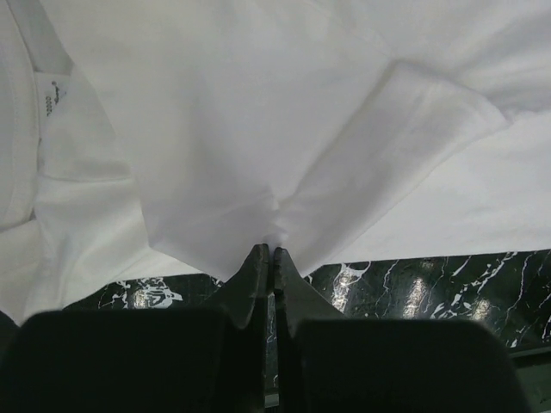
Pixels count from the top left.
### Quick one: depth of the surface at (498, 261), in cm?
30.1

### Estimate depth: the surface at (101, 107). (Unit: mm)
159

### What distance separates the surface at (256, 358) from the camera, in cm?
6.2

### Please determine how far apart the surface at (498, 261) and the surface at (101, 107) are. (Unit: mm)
333

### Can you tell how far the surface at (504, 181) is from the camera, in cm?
24.9

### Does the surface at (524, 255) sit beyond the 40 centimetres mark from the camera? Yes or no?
No.

